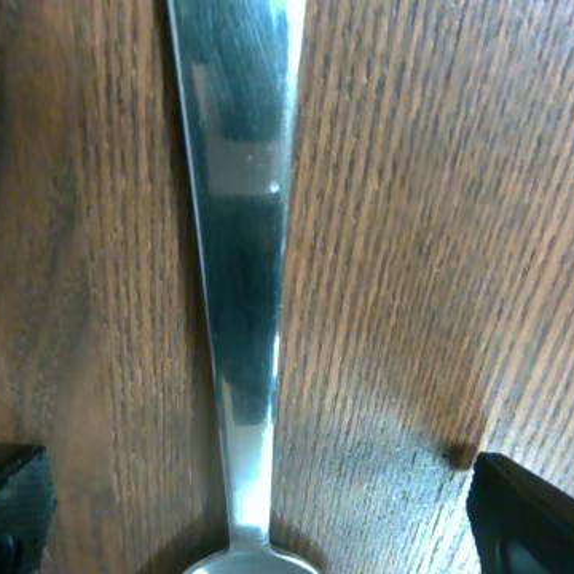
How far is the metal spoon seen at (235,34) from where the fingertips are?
Around 0.073 metres.

